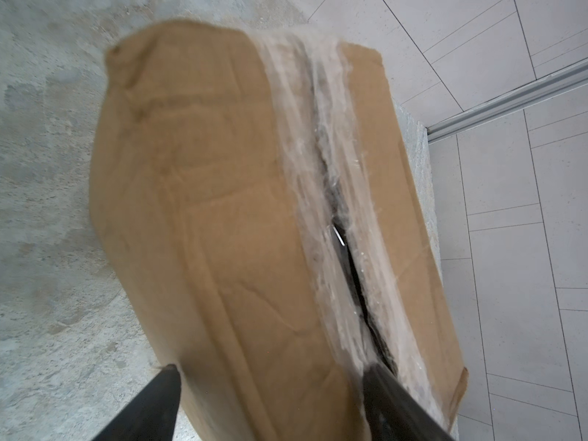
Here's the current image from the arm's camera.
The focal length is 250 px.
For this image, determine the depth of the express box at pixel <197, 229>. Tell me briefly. About 6.0cm from the camera.
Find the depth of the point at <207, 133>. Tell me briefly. Close to 6.4cm.
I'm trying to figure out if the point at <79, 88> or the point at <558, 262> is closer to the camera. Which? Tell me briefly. Closer: the point at <79, 88>
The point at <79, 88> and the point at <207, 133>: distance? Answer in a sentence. It comes to 18.5cm.
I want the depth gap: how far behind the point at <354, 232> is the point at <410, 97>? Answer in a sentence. My estimate is 50.8cm.
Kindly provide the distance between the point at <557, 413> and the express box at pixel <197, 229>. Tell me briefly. Approximately 75.1cm.
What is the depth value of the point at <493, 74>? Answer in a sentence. It's about 55.8cm away.
